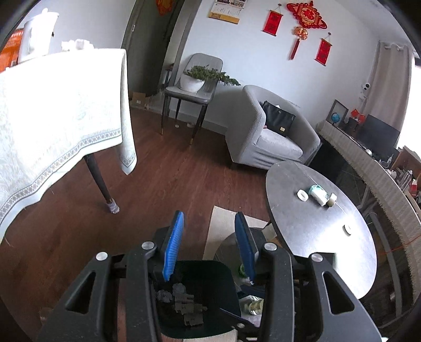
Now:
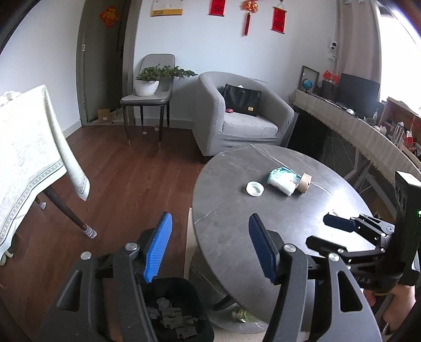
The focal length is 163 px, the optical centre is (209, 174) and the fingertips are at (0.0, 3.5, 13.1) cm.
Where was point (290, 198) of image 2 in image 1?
[322, 208]
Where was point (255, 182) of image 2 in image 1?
[303, 190]
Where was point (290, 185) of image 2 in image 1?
[324, 199]
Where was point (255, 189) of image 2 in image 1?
[302, 196]
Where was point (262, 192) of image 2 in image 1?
[306, 199]
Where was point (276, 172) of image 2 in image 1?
[314, 187]
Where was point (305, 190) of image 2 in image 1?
[332, 205]
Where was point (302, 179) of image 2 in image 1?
[331, 196]
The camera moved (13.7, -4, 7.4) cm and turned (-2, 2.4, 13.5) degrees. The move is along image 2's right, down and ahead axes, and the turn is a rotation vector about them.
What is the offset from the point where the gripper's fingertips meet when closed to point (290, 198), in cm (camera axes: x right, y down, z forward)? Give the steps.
Same point in image 1: (322, 208)
Lens distortion: too large to triangulate
Estimated depth ≈ 28.9 cm
Right of the camera ≈ 16.1 cm
Down from the camera ≈ 4.7 cm
Offset = (right, down, depth) - fingertips = (16.1, 4.7, 28.9) - (0.0, 3.5, 13.1) = (16.1, 1.2, 15.8) cm
Between the fingers? no
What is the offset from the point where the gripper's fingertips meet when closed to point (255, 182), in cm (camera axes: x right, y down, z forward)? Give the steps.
Same point in image 1: (303, 190)
Lens distortion: too large to triangulate
Estimated depth ≈ 29.7 cm
Right of the camera ≈ 8.8 cm
Down from the camera ≈ 1.5 cm
Offset = (right, down, depth) - fingertips = (8.8, 1.5, 29.7) - (0.0, 3.5, 13.1) = (8.8, -2.0, 16.6) cm
Between the fingers? no
